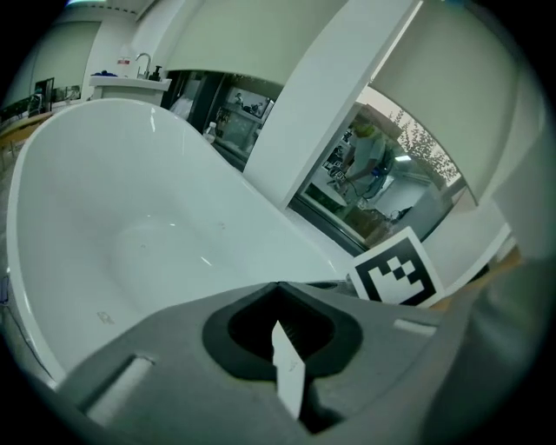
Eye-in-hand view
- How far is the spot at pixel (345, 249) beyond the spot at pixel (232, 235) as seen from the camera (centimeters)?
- Roughly 23.8 cm farther from the camera.
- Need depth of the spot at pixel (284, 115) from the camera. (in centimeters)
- Around 38.1 cm.
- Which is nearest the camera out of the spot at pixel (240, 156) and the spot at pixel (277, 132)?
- Going with the spot at pixel (277, 132).
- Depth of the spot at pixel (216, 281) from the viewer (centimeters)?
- I'd say 55.8 cm.
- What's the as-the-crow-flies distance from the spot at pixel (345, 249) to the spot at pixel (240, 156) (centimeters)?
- 102.7 cm
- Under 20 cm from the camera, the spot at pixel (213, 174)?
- No
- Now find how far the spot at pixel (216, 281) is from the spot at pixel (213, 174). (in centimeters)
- Looks like 48.5 cm.
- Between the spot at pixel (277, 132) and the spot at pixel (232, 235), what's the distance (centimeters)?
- approx 44.4 cm
